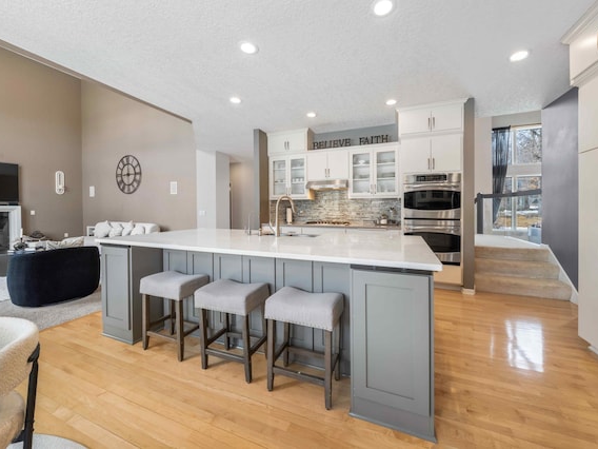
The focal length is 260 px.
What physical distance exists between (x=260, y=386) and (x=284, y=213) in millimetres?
3783

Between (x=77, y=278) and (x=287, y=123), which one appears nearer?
(x=77, y=278)

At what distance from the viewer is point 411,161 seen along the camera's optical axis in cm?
371

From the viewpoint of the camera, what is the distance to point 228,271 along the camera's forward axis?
2203mm

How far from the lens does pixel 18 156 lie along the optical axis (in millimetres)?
6523

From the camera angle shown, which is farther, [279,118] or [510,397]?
[279,118]

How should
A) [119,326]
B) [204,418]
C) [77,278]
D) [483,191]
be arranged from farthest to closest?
[483,191] → [77,278] → [119,326] → [204,418]

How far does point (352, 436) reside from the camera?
1.33 meters

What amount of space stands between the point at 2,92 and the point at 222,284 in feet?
27.3

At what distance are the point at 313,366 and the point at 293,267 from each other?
0.73 m

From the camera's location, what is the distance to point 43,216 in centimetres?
695

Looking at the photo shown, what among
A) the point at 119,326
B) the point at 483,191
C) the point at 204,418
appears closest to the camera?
the point at 204,418

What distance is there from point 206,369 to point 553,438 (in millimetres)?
2042

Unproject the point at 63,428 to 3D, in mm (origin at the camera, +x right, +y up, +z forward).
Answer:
(-1239, -1076, 1439)

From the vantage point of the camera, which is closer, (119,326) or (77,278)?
(119,326)

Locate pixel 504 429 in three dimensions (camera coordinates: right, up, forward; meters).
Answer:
(1.07, -1.07, 1.34)

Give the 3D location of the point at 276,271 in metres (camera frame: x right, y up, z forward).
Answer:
(-0.17, -0.36, 2.03)

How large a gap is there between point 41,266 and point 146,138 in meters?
4.71

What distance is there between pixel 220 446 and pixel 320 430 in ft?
1.65

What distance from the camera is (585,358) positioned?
1925 millimetres

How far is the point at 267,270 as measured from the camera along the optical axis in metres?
2.06

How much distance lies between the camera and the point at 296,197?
486 cm

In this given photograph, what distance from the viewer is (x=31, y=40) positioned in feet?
7.64
